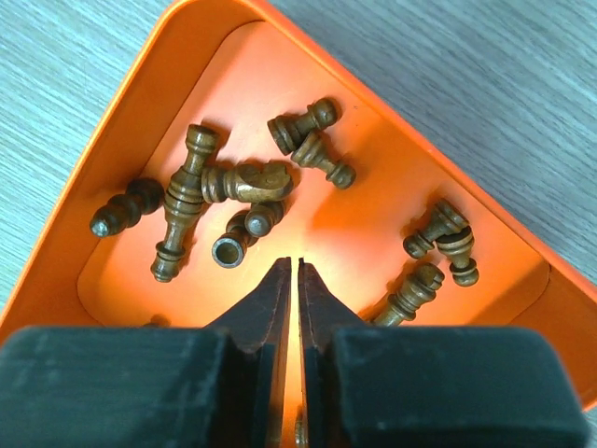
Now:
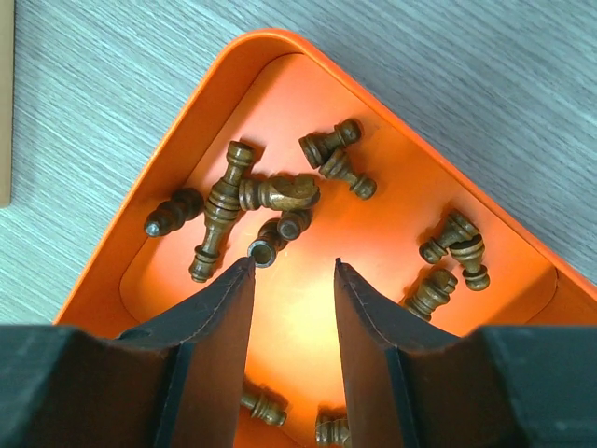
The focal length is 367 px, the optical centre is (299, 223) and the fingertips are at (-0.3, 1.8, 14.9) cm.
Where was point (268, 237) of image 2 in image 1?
[236, 232]
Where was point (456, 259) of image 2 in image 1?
[443, 254]
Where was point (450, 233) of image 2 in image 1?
[436, 226]
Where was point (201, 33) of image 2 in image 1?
out of view
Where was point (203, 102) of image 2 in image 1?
[149, 78]
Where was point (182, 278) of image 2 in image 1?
[144, 278]
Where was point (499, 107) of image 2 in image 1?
[492, 84]
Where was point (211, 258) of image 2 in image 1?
[174, 255]
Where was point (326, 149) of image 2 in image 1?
[299, 133]
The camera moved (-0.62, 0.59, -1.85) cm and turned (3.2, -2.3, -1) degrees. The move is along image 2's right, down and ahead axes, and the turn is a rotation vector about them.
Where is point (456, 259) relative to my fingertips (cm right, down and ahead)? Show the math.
In image 1: (443, 254)
Lens distortion: small
Without the rotation = (443, 254) rotated by (-3.2, 2.3, 1) degrees = (461, 278)
Disparity in y = 278 - 259 = 19 px
Pixels from centre = 278 - 223 = 55 px
Depth = (focal length * move down - pixels from centre * move ahead) / disparity = (367 * 0.59 - 55 * (-1.85)) / 19 = (216.53 - (-101.75)) / 19 = 318.28 / 19 = 16.8 cm
Right of the camera = (x - centre x) * depth / focal length = (456 - 299) * 16.8 / 367 = 7.2 cm
Down from the camera = (y - centre y) * depth / focal length = (259 - 223) * 16.8 / 367 = 1.6 cm
From the fingertips = (right, down, depth) - fingertips = (7.2, 1.6, 16.8) - (-0.3, 1.8, 14.9) = (7.5, -0.2, 1.9) cm
Is that point where the fingertips would close? no
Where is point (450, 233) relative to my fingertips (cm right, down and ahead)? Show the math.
In image 1: (436, 226)
Lens distortion: small
Without the rotation = (436, 226) rotated by (-3.2, 2.3, 1) degrees = (453, 249)
Disparity in y = 249 - 233 = 16 px
Pixels from centre = 249 - 223 = 26 px
Depth = (focal length * move down - pixels from centre * move ahead) / disparity = (367 * 0.59 - 26 * (-1.85)) / 16 = (216.53 - (-48.1)) / 16 = 264.63 / 16 = 16.5 cm
Right of the camera = (x - centre x) * depth / focal length = (450 - 299) * 16.5 / 367 = 6.8 cm
Down from the camera = (y - centre y) * depth / focal length = (233 - 223) * 16.5 / 367 = 0.4 cm
From the fingertips = (right, down, depth) - fingertips = (6.8, 0.4, 16.5) - (-0.3, 1.8, 14.9) = (7.1, -1.4, 1.6) cm
Is that point where the fingertips would close? no
